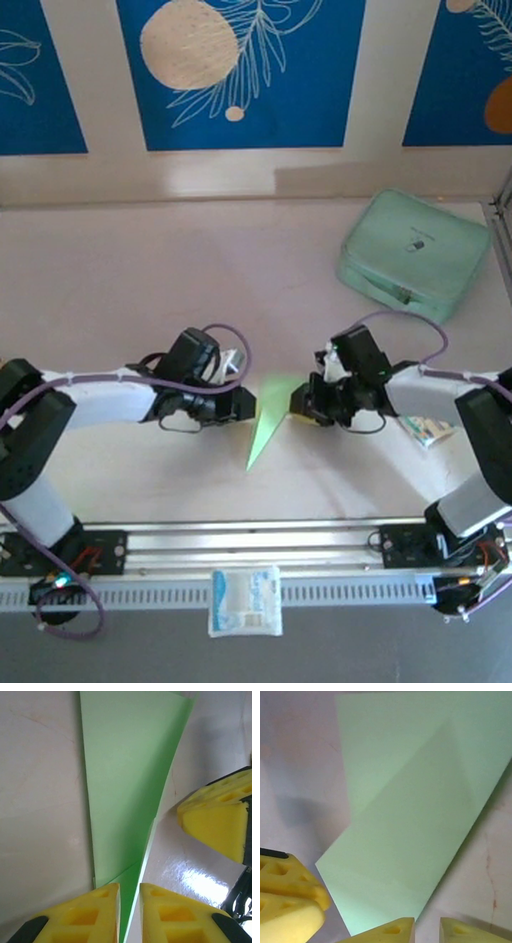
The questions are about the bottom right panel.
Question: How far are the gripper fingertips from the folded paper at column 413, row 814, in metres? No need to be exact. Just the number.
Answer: 0.04

